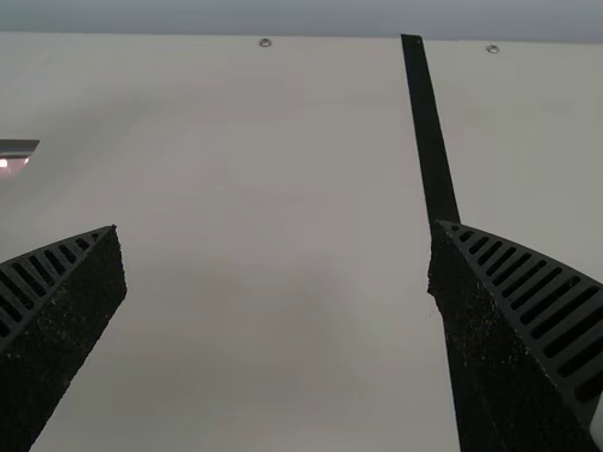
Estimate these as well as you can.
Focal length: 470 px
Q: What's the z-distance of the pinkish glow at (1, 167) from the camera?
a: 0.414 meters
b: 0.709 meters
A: a
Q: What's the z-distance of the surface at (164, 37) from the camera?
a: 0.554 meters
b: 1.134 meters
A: a
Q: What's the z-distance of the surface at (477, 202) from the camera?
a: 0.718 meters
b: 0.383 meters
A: b
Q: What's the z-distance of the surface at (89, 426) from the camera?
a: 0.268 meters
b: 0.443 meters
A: a
